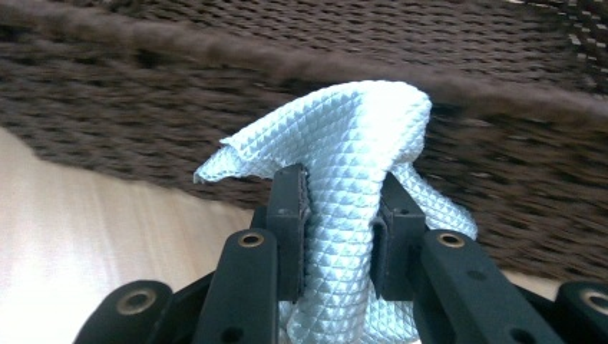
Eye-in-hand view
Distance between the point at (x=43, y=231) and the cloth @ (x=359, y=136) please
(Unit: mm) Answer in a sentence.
A straight line from the point at (x=43, y=231) to the cloth @ (x=359, y=136) would be 200 millimetres long.
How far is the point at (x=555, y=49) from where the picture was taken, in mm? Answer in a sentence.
The point at (x=555, y=49) has a depth from the camera of 261 millimetres.
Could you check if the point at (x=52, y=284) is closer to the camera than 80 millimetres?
no
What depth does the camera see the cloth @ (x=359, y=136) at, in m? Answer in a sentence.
In this image, the depth of the cloth @ (x=359, y=136) is roughly 0.078 metres.
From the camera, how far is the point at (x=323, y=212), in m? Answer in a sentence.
The z-distance from the camera to the point at (x=323, y=212) is 0.080 metres.
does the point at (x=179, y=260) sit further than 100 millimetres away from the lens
yes
